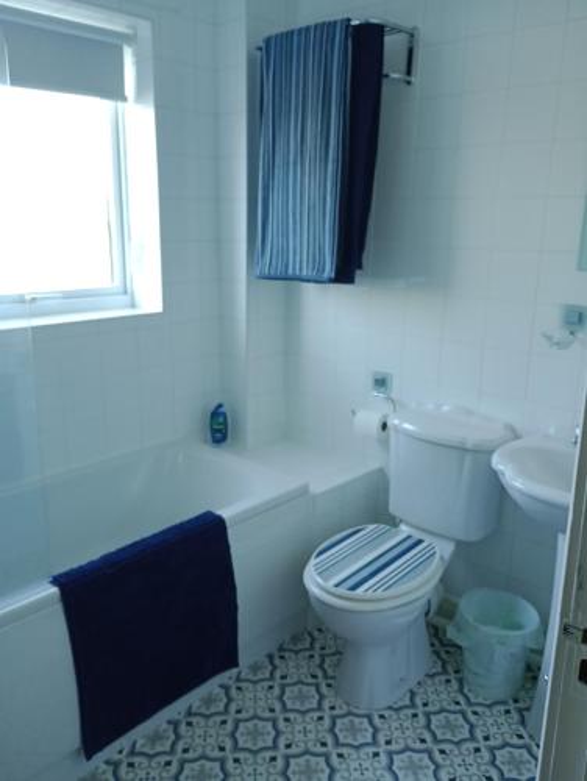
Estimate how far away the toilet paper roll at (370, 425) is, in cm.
248.4
